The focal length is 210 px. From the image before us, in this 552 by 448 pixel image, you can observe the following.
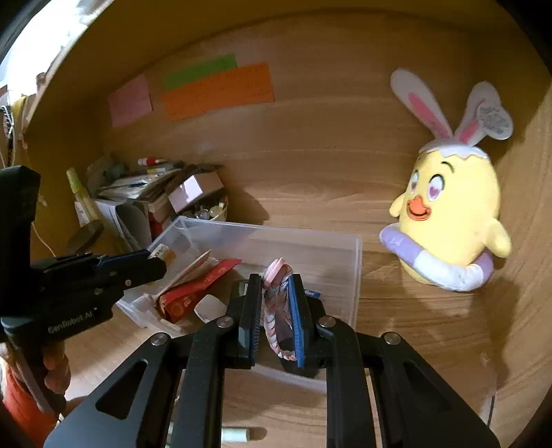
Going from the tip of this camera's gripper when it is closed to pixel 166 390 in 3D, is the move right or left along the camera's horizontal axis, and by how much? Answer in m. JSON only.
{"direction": "left", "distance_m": 0.035}

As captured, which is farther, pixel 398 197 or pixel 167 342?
pixel 398 197

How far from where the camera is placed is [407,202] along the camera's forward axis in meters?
0.226

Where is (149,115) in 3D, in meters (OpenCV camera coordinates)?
(-0.245, -0.225, 0.329)

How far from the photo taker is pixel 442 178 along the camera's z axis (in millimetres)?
164

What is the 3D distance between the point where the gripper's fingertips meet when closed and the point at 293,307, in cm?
4.1

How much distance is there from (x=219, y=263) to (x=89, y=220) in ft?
0.862

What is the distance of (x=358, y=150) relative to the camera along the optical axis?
0.283 meters

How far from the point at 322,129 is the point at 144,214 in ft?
1.053

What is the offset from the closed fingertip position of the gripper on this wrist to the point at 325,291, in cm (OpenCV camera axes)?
(6.6, 4.3, 12.8)

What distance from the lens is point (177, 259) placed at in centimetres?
29.6

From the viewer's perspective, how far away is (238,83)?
26.6 cm

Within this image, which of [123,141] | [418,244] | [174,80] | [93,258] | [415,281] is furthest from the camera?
[123,141]

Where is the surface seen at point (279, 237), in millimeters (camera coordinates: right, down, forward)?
(9, 10, 256)

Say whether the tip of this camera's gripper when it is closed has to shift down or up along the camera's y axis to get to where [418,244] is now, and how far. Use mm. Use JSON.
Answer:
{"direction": "up", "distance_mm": 20}

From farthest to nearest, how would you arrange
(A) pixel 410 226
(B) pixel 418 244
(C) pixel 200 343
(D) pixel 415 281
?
(D) pixel 415 281
(A) pixel 410 226
(B) pixel 418 244
(C) pixel 200 343

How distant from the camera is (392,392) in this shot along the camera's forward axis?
0.041 metres

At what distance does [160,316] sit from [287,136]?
304mm

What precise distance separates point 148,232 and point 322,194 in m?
0.312

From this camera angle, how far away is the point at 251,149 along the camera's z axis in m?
0.331

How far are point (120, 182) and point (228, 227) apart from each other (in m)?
0.252

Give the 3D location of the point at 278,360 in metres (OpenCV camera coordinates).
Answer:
(0.007, 0.137, 0.192)

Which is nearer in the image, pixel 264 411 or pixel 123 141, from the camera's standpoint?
pixel 264 411

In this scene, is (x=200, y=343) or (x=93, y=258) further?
(x=93, y=258)

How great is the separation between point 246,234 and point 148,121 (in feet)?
1.039

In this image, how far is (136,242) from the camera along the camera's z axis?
31.5 cm

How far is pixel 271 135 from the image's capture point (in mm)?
308
